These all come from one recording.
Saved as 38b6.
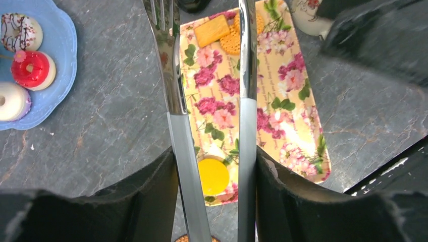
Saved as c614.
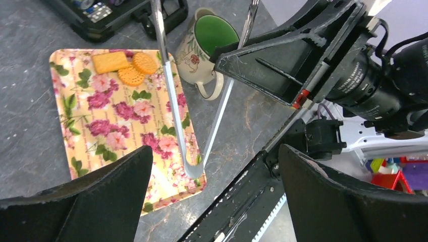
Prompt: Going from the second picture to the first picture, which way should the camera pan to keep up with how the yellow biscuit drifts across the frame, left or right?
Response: Right.

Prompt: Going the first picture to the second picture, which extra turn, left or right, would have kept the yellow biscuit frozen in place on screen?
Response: Left.

